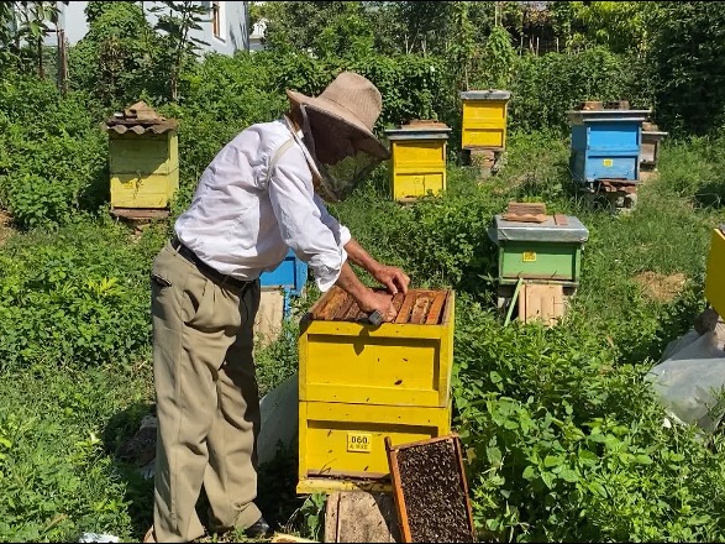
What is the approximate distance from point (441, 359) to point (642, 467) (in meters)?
0.82

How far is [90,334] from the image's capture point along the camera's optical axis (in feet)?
16.0

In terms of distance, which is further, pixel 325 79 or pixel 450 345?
pixel 325 79

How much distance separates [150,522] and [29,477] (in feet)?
1.62

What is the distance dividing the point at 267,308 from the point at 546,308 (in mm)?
1839

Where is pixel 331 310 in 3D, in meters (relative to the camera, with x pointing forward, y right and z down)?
(3.05, -0.11, 0.14)

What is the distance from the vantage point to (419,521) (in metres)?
2.78

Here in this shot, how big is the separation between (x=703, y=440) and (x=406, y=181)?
541 cm

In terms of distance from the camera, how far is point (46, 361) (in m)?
4.78

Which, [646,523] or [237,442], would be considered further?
[237,442]

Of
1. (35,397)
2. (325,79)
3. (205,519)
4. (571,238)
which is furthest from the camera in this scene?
(325,79)

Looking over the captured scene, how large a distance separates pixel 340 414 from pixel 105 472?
1.24m

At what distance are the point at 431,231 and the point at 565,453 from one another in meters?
3.76

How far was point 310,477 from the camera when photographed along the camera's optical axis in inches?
118

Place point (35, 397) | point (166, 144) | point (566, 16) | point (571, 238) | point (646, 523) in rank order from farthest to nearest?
point (566, 16) → point (166, 144) → point (571, 238) → point (35, 397) → point (646, 523)

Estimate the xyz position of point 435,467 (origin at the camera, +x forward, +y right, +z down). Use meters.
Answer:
(2.82, 0.25, 0.66)

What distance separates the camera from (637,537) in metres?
2.67

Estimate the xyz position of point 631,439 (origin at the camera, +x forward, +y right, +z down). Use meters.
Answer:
(3.03, 0.98, 0.61)

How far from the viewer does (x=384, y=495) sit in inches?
116

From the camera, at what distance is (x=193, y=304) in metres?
2.95

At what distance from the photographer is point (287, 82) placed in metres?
11.5

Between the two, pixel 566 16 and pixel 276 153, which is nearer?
pixel 276 153

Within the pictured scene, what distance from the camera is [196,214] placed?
2934mm
